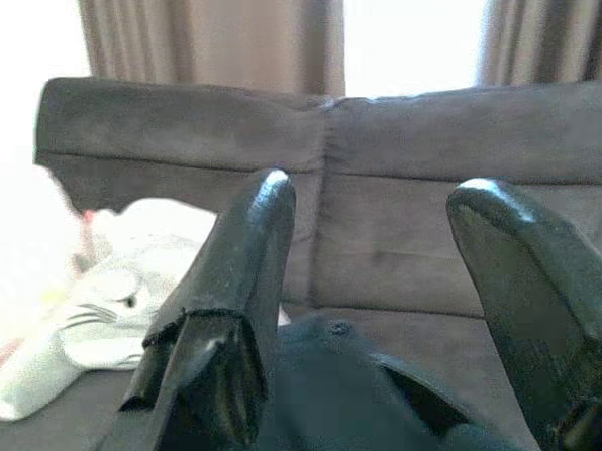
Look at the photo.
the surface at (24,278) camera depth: 726 millimeters
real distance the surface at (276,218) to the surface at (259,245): 10 millimeters
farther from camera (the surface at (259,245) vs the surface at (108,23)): the surface at (108,23)
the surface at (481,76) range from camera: 1103 millimeters
